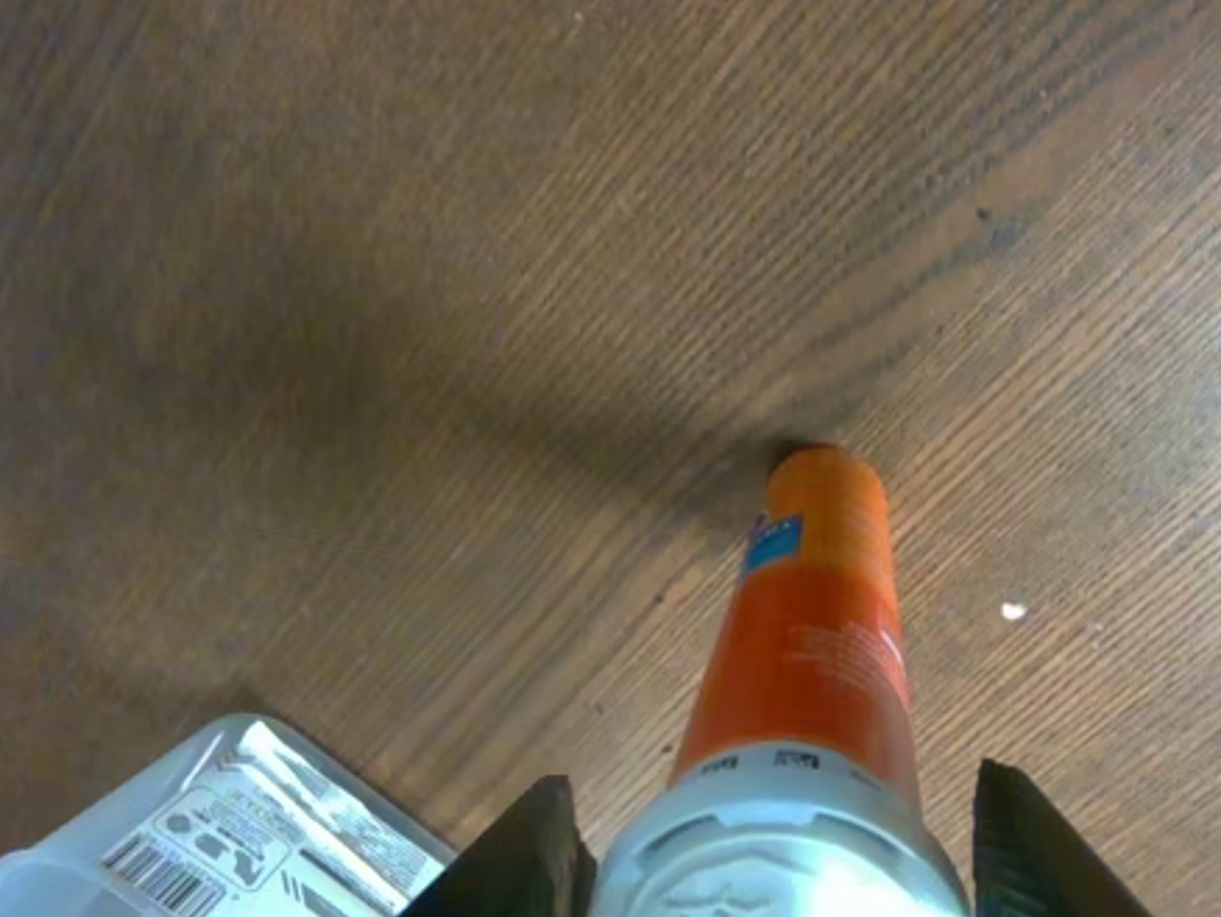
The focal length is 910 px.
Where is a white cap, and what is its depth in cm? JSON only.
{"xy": [781, 890], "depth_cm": 7.4}
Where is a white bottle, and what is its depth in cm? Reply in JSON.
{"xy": [229, 873], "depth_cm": 19.3}
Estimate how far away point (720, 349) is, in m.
0.198
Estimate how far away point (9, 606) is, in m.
0.240
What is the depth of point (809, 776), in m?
0.075
